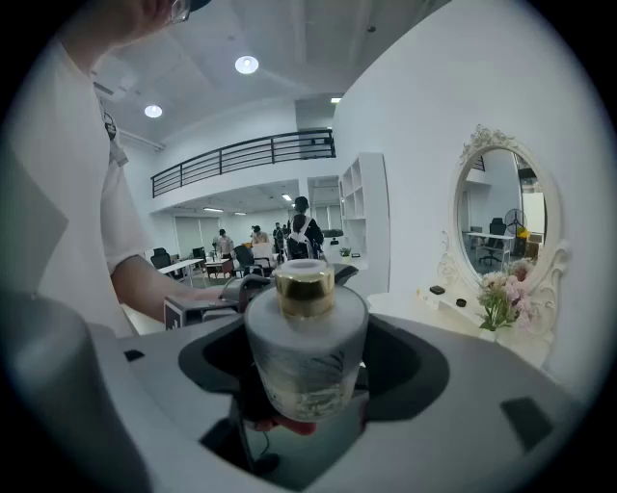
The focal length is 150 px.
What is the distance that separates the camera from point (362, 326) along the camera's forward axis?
0.06 metres

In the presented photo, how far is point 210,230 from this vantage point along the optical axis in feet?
18.12

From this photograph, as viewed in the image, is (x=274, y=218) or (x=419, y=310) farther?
(x=274, y=218)

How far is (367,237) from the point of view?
131.9cm

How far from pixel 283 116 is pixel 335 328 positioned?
15.466ft

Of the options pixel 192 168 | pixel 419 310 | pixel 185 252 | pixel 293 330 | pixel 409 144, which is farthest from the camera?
pixel 185 252

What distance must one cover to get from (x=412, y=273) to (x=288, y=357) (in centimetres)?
121.6

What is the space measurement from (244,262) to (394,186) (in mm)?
2721

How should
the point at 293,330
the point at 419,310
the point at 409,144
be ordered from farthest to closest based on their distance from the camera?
the point at 409,144 > the point at 419,310 > the point at 293,330

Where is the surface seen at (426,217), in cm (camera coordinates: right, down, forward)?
(72.8, -17.9, 74.6)

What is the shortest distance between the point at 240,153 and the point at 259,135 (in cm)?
70.6

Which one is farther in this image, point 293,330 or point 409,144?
point 409,144

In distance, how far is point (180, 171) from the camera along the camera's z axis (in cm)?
329.3

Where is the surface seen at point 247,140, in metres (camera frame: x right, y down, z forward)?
(-1.635, -2.833, 3.210)

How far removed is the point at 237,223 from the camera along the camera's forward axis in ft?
18.02

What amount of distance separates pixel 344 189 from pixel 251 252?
2218mm

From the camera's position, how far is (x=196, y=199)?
3.57 metres

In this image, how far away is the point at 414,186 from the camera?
2.698 ft

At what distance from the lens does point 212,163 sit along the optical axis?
3296mm

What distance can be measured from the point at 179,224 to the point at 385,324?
725.7 cm

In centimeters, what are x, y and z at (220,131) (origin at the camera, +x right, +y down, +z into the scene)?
(-253.3, -329.7, 314.8)

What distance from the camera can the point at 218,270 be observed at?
3.89m

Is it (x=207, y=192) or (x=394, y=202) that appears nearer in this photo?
(x=394, y=202)
